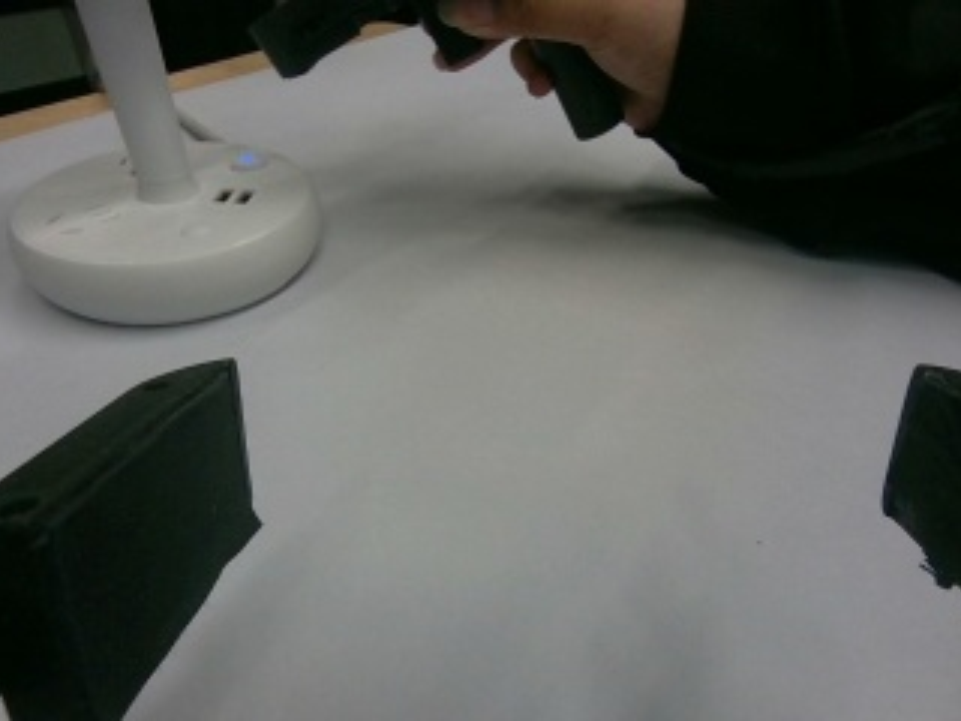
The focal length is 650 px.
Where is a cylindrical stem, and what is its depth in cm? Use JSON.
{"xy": [148, 124], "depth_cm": 24.2}
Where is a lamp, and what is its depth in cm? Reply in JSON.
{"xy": [166, 232], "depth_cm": 24.3}
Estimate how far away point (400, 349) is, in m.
0.244
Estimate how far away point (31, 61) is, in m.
0.819
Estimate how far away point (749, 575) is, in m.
0.176
